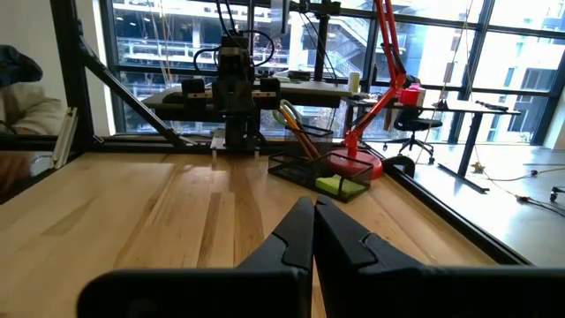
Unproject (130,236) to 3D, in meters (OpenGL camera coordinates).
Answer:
(-0.219, -0.105, -0.393)

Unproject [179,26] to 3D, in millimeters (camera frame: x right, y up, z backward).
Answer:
(-1245, 1530, -3255)

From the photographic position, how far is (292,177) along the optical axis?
608mm

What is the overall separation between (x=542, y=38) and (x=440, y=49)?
58.74 inches

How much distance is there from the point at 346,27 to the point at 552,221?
9.248ft

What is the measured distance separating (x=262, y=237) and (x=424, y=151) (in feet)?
12.158

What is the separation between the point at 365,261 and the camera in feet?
0.200

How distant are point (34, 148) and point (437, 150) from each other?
157.01 inches

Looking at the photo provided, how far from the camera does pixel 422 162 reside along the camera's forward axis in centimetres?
353.0

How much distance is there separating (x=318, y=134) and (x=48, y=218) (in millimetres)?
531

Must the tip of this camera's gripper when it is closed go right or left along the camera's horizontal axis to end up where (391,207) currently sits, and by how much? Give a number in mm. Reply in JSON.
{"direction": "right", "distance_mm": 181}

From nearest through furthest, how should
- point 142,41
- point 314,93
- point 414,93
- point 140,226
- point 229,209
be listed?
point 140,226
point 229,209
point 314,93
point 414,93
point 142,41

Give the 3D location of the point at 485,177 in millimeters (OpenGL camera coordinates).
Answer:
(2160, -195, -3120)

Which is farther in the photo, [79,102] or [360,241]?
[79,102]

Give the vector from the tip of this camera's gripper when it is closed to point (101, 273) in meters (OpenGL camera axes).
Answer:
(-0.225, -0.111, -0.215)

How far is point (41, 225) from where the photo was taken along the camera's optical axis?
39.9 cm

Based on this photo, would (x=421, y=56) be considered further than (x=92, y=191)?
Yes

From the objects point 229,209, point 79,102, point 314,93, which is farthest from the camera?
point 314,93

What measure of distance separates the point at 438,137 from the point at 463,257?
401.0 centimetres

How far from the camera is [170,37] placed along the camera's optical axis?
3280 mm

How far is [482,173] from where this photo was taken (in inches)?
127.01

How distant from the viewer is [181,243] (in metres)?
0.387

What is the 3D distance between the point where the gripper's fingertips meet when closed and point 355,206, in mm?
435

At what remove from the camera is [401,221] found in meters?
0.488

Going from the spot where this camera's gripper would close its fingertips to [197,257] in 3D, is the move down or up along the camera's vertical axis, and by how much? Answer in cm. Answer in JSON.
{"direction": "down", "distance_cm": 10.5}

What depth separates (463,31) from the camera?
369.9 centimetres

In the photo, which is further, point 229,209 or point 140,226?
point 229,209
